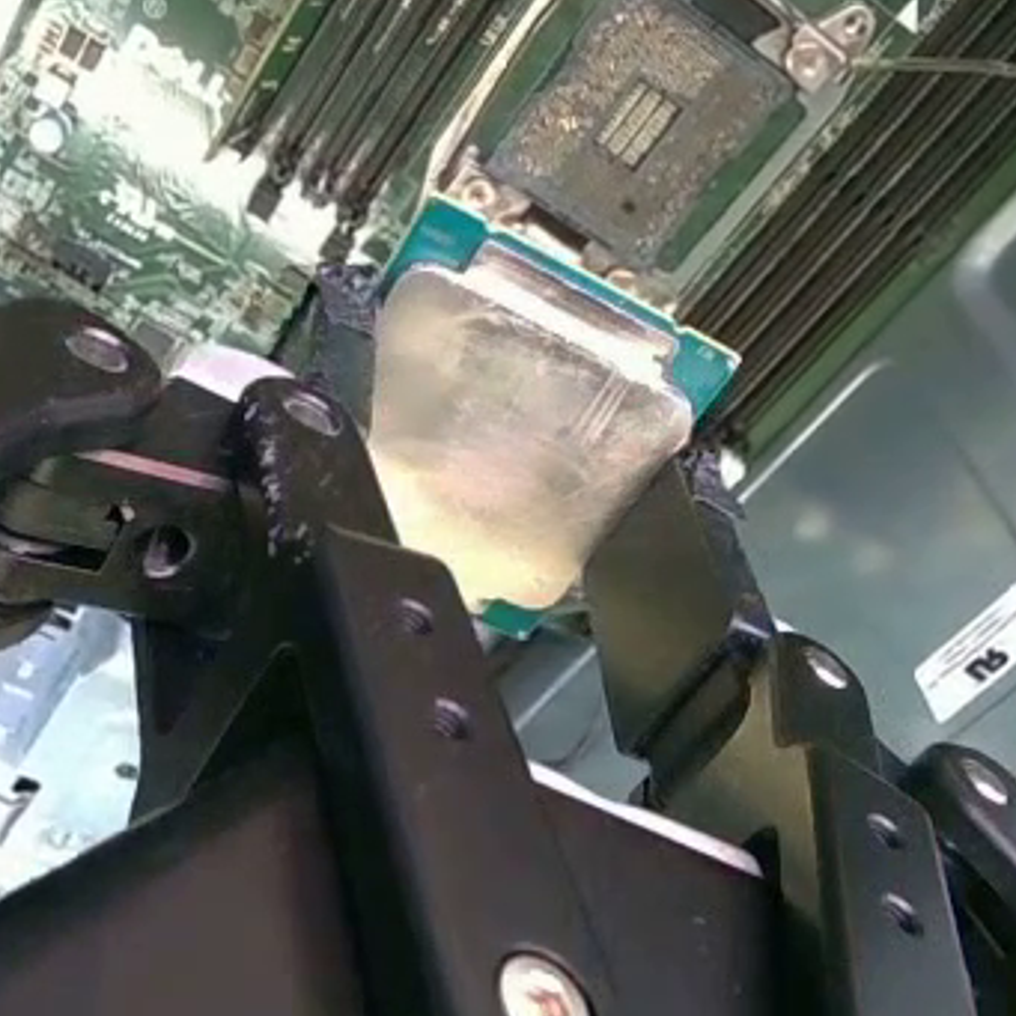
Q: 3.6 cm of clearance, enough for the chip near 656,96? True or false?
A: false
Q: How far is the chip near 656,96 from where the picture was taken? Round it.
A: 28 cm
